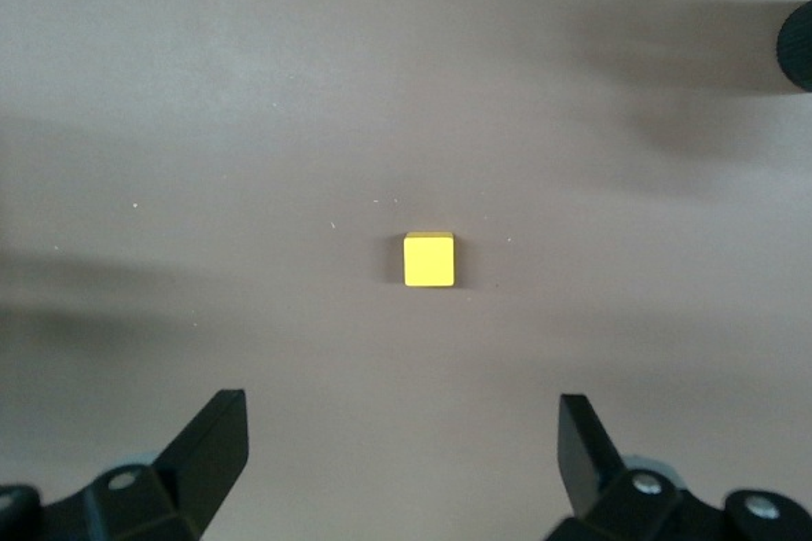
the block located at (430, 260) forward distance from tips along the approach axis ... 15 in.
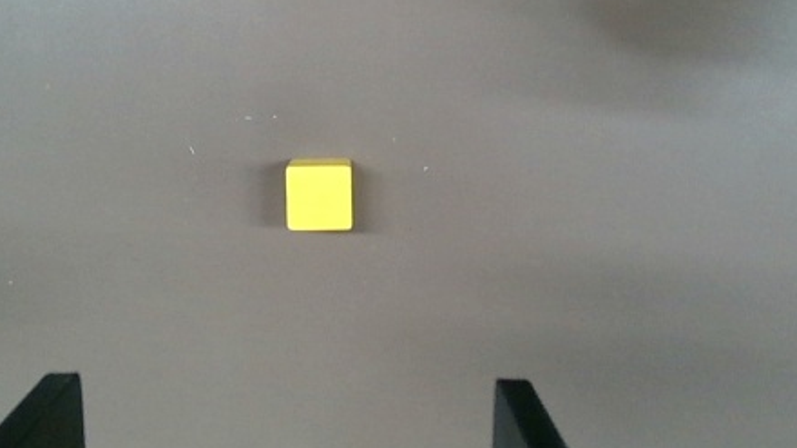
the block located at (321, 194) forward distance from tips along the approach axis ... 15 in.
